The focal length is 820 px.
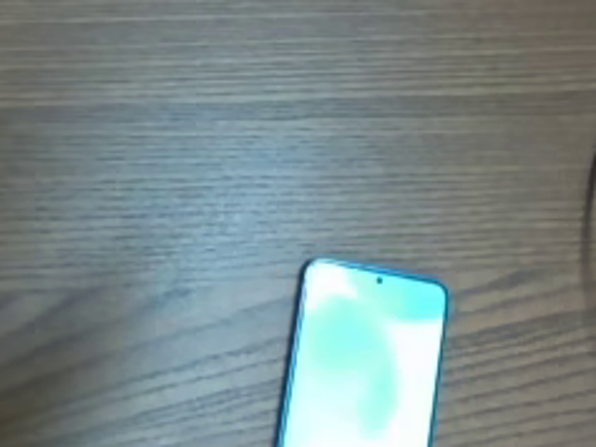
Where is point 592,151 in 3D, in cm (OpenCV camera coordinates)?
(15.7, -4.0, 46.2)

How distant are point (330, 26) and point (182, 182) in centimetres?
11.4

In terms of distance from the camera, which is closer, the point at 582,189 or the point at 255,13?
the point at 255,13

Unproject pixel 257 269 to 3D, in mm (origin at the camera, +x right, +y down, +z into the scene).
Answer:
(-21, 22, 408)

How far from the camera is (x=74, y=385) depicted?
0.380m

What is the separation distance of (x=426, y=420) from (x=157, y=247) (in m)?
0.156

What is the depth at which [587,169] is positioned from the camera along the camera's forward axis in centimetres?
46.0

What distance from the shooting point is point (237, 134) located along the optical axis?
0.409m

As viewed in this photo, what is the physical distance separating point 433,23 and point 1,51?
0.226 meters

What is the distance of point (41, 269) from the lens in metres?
0.379

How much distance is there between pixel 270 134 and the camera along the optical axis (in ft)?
1.358

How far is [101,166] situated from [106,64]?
0.052 m

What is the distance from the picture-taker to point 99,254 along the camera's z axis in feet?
1.269

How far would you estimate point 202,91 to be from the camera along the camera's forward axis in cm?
40.6

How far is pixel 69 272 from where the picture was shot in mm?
382

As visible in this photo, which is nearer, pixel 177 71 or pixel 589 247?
pixel 177 71

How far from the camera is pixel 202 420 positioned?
39.5cm

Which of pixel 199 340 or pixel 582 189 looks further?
pixel 582 189

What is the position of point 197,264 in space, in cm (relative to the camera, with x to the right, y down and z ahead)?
(-5.0, 2.0, 39.9)

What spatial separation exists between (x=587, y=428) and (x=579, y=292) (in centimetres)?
6.9

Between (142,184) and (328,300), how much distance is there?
0.350 ft
